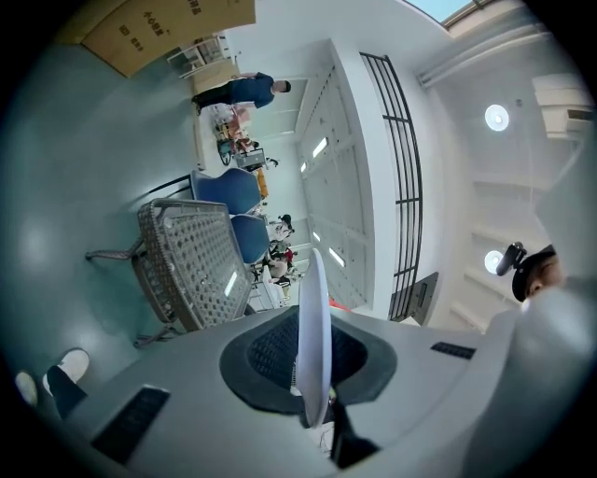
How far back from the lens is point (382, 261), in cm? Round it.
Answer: 232 cm
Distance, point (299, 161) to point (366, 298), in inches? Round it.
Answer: 260 in
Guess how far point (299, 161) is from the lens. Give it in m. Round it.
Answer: 6.65 m
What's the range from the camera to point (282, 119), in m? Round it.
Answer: 4.35 m
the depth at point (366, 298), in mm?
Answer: 3337 mm
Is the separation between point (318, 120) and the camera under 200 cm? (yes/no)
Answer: no
